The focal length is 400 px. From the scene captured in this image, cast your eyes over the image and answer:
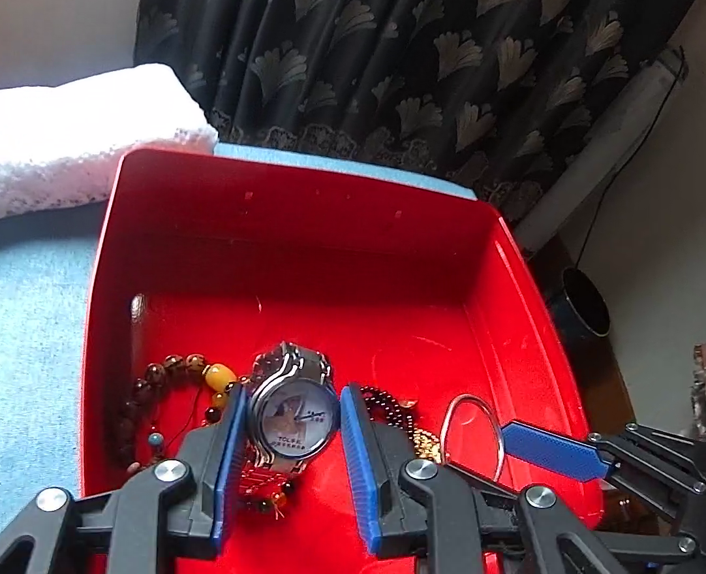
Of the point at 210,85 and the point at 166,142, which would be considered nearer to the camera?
the point at 166,142

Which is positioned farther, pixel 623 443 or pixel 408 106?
pixel 408 106

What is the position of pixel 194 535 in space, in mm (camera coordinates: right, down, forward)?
(-27, 44, 57)

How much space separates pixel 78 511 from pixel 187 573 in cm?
11.6

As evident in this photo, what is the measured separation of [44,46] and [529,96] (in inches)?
44.40

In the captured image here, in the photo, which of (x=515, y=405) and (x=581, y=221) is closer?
(x=515, y=405)

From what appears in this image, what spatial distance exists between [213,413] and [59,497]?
128 millimetres

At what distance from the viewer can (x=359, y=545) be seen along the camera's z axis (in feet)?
0.575

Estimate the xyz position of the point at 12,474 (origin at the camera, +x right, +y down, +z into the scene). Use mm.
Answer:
(-152, 88, 118)

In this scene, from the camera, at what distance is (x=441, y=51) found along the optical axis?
2.634ft

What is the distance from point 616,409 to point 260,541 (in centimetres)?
121.3

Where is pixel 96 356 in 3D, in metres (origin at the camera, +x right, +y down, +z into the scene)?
(-0.098, 0.027, 0.130)

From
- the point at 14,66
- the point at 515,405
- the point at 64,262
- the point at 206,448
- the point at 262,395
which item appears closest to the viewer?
the point at 206,448

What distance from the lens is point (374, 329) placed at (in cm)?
25.7

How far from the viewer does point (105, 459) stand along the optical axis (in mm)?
132

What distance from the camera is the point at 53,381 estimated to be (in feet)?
0.501

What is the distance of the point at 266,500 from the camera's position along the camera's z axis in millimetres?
164

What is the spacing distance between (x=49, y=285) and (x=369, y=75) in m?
0.761

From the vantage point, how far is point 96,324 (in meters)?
0.131

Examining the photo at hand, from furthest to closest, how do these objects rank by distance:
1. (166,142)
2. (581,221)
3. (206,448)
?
(581,221)
(166,142)
(206,448)

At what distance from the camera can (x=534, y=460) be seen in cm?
16.5

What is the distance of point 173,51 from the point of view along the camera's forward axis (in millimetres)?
654

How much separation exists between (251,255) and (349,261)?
0.069m
